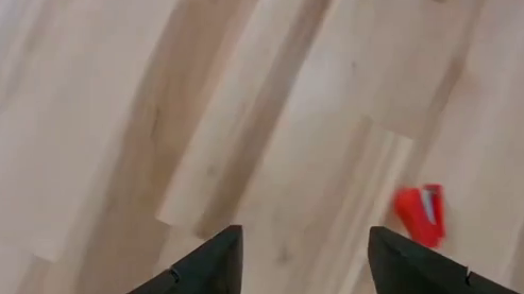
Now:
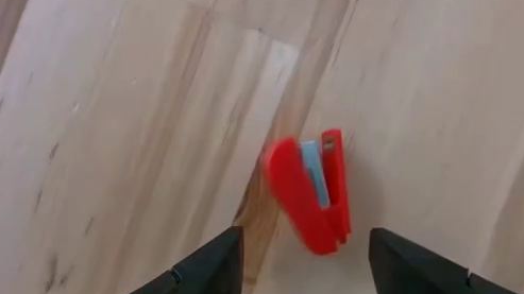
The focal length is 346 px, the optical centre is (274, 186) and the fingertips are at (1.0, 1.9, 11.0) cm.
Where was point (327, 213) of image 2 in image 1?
[433, 226]
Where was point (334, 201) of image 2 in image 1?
[437, 220]
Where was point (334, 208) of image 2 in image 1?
[437, 224]
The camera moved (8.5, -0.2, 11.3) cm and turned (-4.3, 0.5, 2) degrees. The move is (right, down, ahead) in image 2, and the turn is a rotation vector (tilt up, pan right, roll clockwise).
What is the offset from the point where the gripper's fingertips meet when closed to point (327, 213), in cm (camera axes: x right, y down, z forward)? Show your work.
Same point in image 1: (433, 226)
Lens distortion: small
With the camera's turn undone = (433, 226) rotated by (4.3, -0.5, -2) degrees = (429, 194)
Parallax in x = 429 - 327 = 102 px
Pixels from centre = 429 - 274 = 155 px
Depth = (focal length × move right - pixels from centre × move ahead) / parallax = (346 × 8.5 - 155 × 11.3) / 102 = (2941 - 1751.5) / 102 = 1189.5 / 102 = 11.7 cm
Right of the camera = (x - centre x) × depth / focal length = (327 - 274) × 11.7 / 346 = 1.8 cm
Down from the camera = (y - centre y) × depth / focal length = (213 - 186) × 11.7 / 346 = 0.9 cm
From the fingertips = (right, down, depth) - fingertips = (1.8, 0.9, 11.7) - (1.0, 1.9, 11.0) = (0.8, -1.0, 0.7) cm
Would the fingertips close on that exact spot? maybe
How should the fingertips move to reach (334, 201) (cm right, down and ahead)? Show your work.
Same point in image 1: (437, 220)
Lens distortion: small
With the camera's turn undone = (437, 220) rotated by (4.3, -0.5, -2) degrees = (433, 188)
Parallax in x = 433 - 334 = 99 px
Pixels from centre = 433 - 274 = 159 px
Depth = (focal length × move right - pixels from centre × move ahead) / parallax = (346 × 8.5 - 159 × 11.3) / 99 = (2941 - 1796.7) / 99 = 1144.3 / 99 = 11.6 cm
Right of the camera = (x - centre x) × depth / focal length = (334 - 274) × 11.6 / 346 = 2.0 cm
Down from the camera = (y - centre y) × depth / focal length = (201 - 186) × 11.6 / 346 = 0.5 cm
From the fingertips = (right, down, depth) - fingertips = (2.0, 0.5, 11.6) - (1.0, 1.9, 11.0) = (1.0, -1.4, 0.6) cm
Would the fingertips close on that exact spot? maybe
